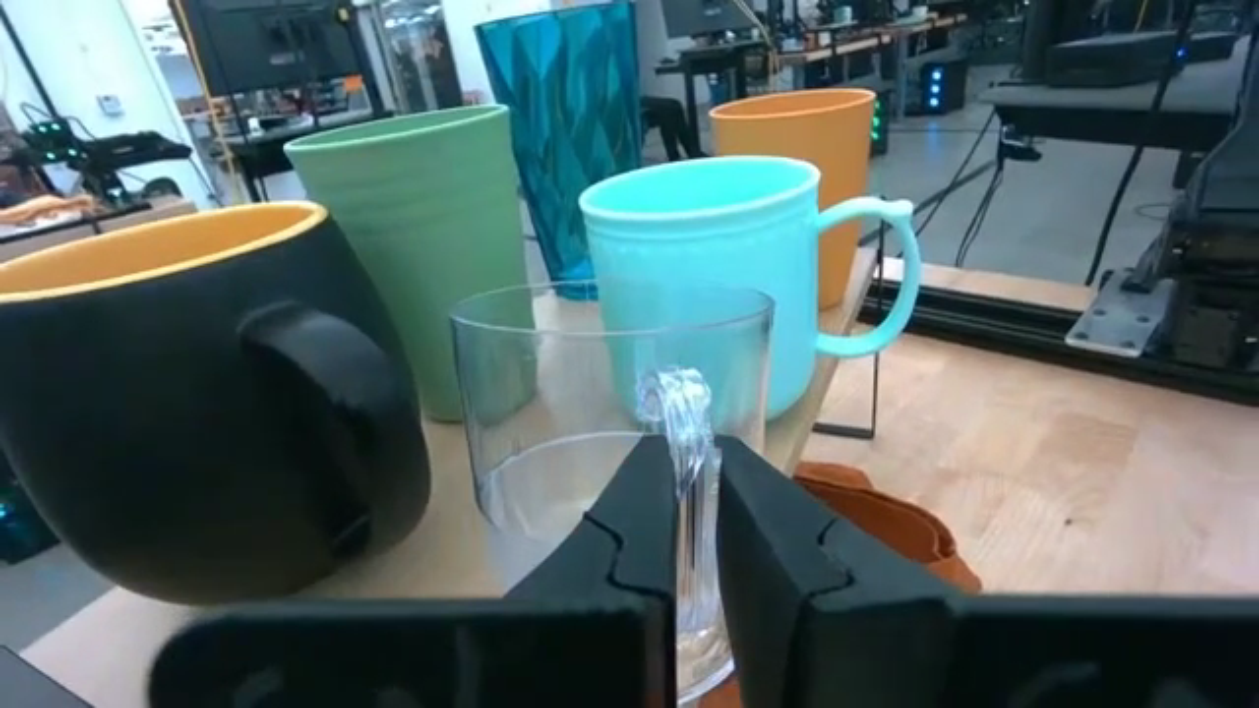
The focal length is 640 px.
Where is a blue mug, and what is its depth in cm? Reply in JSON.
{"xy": [711, 219], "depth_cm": 19.4}
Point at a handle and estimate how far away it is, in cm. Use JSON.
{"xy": [846, 347], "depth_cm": 24.3}
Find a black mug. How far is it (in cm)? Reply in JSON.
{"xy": [211, 439], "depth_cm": 15.5}
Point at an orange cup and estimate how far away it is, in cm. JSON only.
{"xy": [807, 124], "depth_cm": 28.0}
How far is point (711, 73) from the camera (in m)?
4.256
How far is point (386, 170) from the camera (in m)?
0.214
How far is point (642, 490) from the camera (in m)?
0.083
